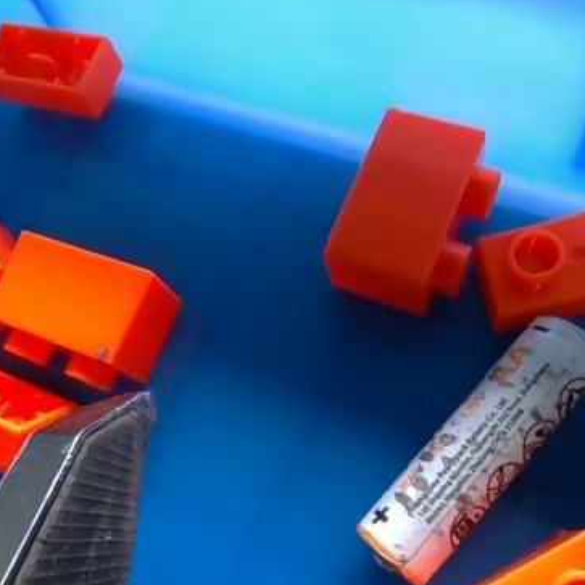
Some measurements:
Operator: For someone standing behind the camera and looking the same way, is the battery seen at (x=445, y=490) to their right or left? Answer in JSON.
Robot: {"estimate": "right"}
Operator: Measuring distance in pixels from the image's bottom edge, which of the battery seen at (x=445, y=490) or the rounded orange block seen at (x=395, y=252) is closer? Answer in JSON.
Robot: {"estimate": "the battery"}
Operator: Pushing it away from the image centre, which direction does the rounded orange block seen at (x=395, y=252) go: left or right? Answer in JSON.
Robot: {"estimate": "right"}
